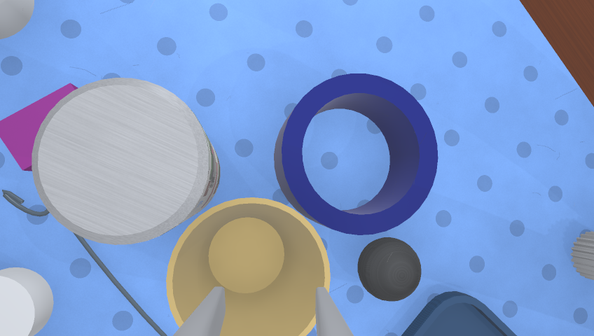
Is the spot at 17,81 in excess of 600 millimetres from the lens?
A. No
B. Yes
A

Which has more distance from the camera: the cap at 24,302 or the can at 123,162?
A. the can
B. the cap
B

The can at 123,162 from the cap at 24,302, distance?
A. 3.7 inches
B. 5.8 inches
B

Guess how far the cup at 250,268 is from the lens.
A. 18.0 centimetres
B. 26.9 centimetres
B

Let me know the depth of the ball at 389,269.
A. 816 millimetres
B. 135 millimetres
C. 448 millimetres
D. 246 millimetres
D

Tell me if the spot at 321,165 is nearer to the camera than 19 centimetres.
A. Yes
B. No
B

